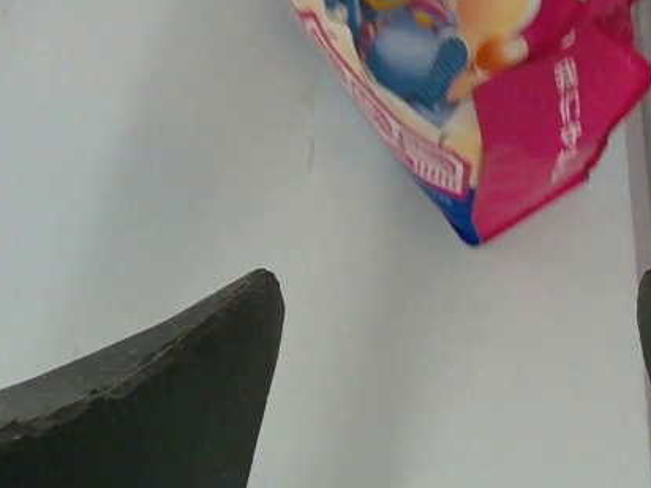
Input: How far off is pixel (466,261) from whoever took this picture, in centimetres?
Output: 46.8 centimetres
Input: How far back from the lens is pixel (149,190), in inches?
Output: 18.8 inches
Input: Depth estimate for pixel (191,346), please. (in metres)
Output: 0.109 metres
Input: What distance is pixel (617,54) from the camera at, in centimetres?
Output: 34.8 centimetres
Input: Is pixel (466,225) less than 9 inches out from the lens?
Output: no
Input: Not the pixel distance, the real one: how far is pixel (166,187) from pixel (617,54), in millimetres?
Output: 300 millimetres
